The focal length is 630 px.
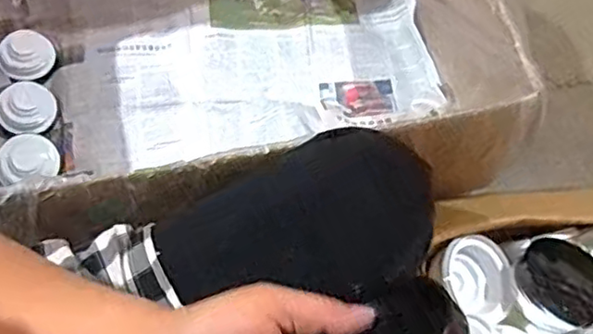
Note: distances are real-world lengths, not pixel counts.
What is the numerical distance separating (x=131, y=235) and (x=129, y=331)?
164mm

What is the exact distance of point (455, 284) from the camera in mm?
648

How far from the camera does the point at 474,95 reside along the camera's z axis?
31.29 inches

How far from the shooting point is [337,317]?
32.1cm

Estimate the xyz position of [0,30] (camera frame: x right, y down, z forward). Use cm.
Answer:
(-44.2, -20.4, 90.2)

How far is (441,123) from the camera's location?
0.649 metres

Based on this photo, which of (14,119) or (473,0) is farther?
(14,119)

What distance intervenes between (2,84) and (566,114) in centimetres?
83.1

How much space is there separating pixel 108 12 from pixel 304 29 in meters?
0.310

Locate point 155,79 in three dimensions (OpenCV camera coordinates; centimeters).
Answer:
(-21.2, -13.3, 93.0)

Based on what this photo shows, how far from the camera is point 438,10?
88.0 cm

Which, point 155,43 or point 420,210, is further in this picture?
point 155,43

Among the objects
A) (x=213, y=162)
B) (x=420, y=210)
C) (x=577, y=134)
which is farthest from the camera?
(x=577, y=134)

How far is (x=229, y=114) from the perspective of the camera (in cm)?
92.2

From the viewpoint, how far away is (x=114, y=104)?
89.6cm

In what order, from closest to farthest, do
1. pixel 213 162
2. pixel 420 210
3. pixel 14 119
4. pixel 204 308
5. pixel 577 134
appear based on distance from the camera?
1. pixel 204 308
2. pixel 420 210
3. pixel 213 162
4. pixel 14 119
5. pixel 577 134

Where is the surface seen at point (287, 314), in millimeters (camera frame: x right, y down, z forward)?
(-5, 70, 312)

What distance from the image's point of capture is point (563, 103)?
3.159 ft

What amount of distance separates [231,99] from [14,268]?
0.597m

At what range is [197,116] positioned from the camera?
91.7cm

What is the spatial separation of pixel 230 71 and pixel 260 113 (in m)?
0.081

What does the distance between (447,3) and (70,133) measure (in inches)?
21.88

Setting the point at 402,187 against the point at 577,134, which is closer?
the point at 402,187
